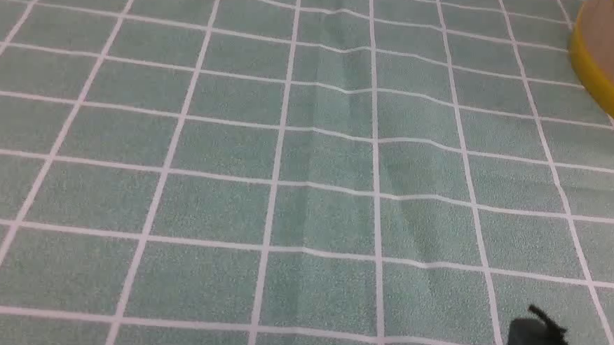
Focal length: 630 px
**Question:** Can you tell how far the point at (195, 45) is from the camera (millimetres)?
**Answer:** 361 mm

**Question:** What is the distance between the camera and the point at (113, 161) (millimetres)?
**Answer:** 288 mm

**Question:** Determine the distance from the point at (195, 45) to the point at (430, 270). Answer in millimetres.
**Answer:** 187 mm

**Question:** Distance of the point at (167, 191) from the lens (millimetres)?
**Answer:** 278 mm

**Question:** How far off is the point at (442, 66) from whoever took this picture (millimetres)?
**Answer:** 379 mm

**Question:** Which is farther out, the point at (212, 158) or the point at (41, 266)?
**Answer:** The point at (212, 158)

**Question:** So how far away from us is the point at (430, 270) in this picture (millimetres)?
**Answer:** 261 mm

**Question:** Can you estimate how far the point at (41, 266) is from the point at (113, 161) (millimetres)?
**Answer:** 61 mm

